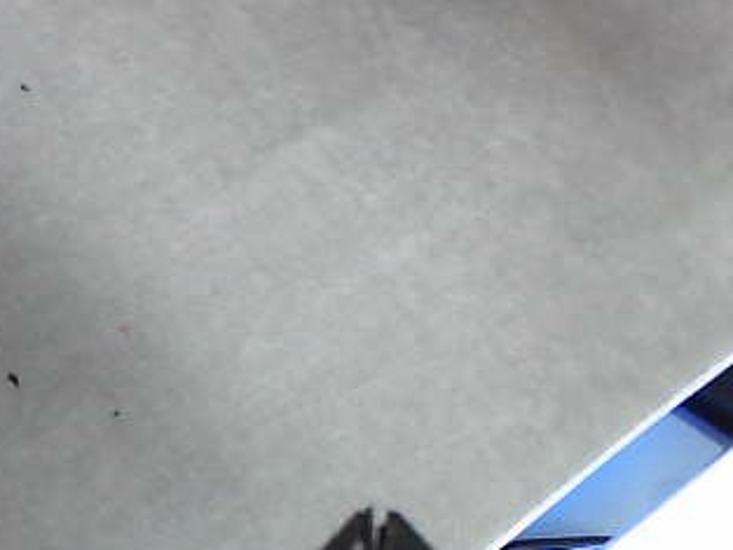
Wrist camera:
Prompt: Work out how far the spot at pixel <129, 139> is from the camera's viewpoint. [inches]
Response: 16.7 in

Prompt: Say the depth of the spot at pixel <122, 141>. [inches]
Response: 16.7 in

Prompt: If I'm looking through this camera, how far away is the spot at pixel <26, 392>? [inches]
Response: 15.0 in

Prompt: what is distance between the spot at pixel <317, 179> and the spot at pixel <319, 506>
[inches]
Response: 5.2 in

Prompt: Would the spot at pixel <108, 380> be more than 33 in from the camera in this shot? Reply YES or NO.
Response: NO

